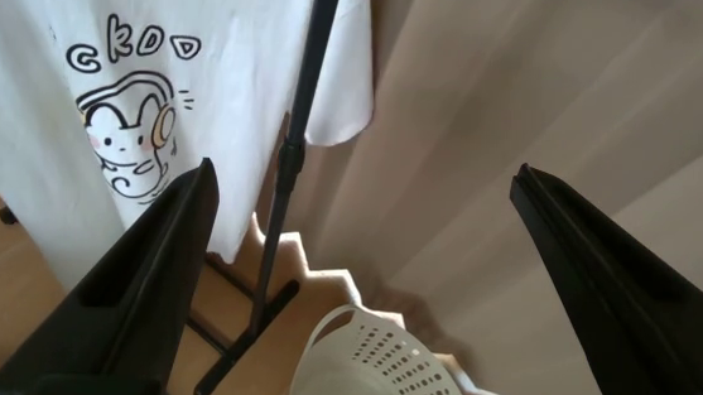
What's the z-distance of the point at (552, 33) from the camera in cm? Format: JSON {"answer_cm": 51.7}
the point at (702, 182) or the point at (337, 386) nearer to camera
Format: JSON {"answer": "point at (702, 182)"}
Which is the more distant of the point at (311, 295) and the point at (552, 73)? Format: JSON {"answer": "point at (311, 295)"}
Measure how far the point at (356, 275) and the point at (552, 33) are from each other. Answer in cm. Format: JSON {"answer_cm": 80.8}
Quick check: how far is the point at (337, 386) from the point at (311, 295) in cm? Format: JSON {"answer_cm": 25.5}
